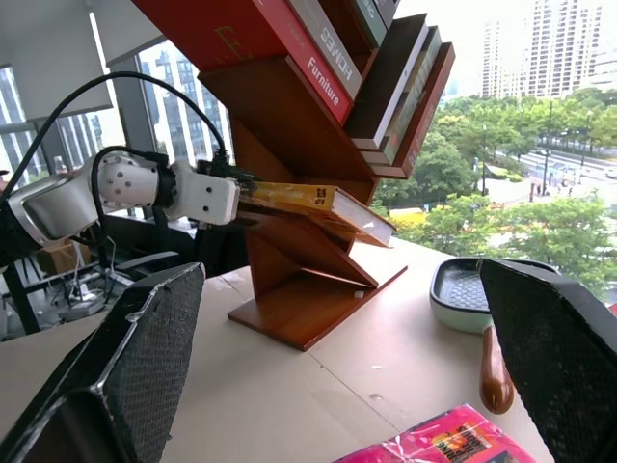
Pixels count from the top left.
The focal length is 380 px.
What's the spatial distance between the book located at 318,200 and point 423,266, in mm? 362
What's the spatial distance between point 546,375 and point 352,200, in mm? 292
What's the spatial distance between point 295,420 and point 362,182, in mm? 298
What's the spatial distance between point 235,119 and point 217,211, in mm? 135
Which is at a greater distance from the camera, point 352,200 or point 235,119? point 235,119
distance from camera to the book located at 318,200, in mm? 349
camera to point 217,211 distance pls
Measure in mm. 370
please estimate depth for point 423,266
Measure in mm. 644
